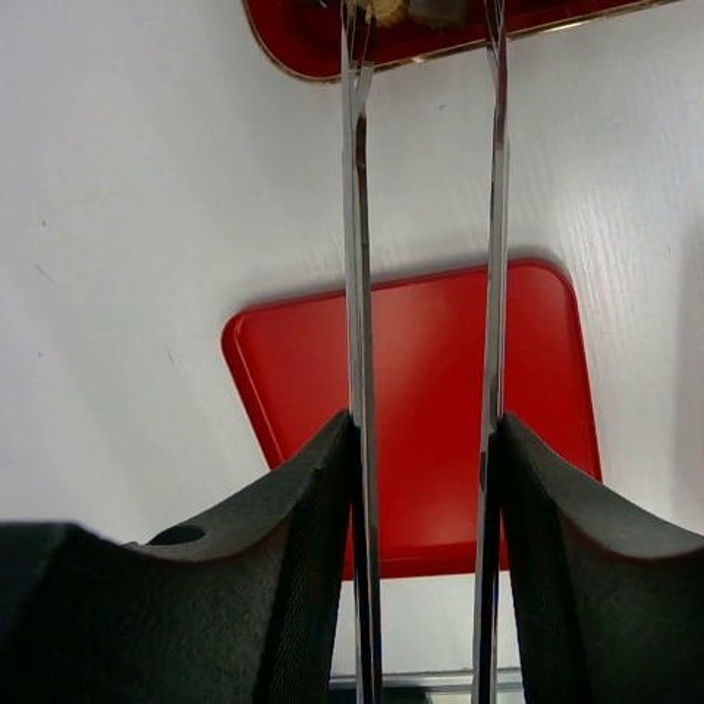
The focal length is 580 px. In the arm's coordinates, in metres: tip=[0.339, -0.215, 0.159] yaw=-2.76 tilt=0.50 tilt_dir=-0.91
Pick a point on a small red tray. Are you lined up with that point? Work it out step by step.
Small red tray: pixel (285, 348)
Going straight down, the gripper lands at: (469, 282)
Error right in the picture ≈ -0.100 m
Error up in the picture ≈ -0.044 m
Picture right, in the arm's axes = (cos(yaw), sin(yaw)) = (cos(-2.76), sin(-2.76)) = (-0.928, -0.372)
Picture up, in the arm's axes = (-sin(yaw), cos(yaw)) = (0.372, -0.928)
Move = error right × picture right + error up × picture up = -0.100 × (-0.928, -0.372) + (-0.044) × (0.372, -0.928) = (0.076, 0.078) m
Target = tip + move = (0.339, -0.215) + (0.076, 0.078) = (0.415, -0.137) m
Distance to move = √(0.076² + 0.078²) = 0.109 m
Lined up (within 0.02 m)? 0.109 ≥ 0.02, so no
